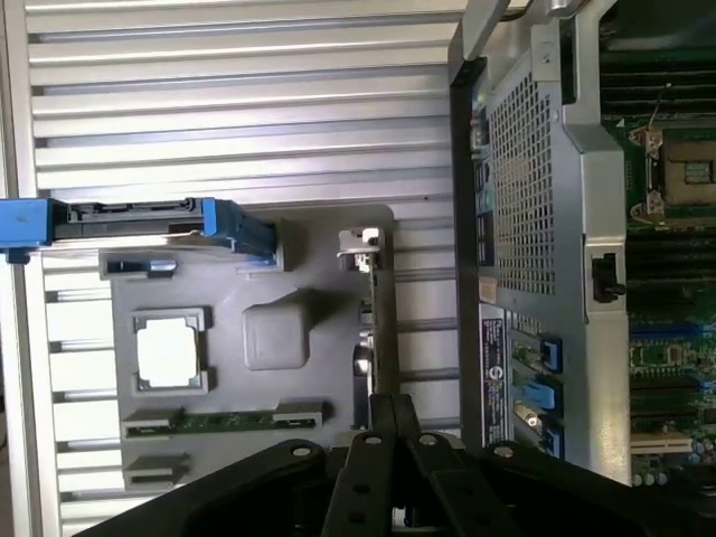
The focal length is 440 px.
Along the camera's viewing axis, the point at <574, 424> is 186 millimeters out.
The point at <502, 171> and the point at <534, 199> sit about 52 millimeters from each other.
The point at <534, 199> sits 221 millimeters from the camera.
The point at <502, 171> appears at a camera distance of 267 millimeters.
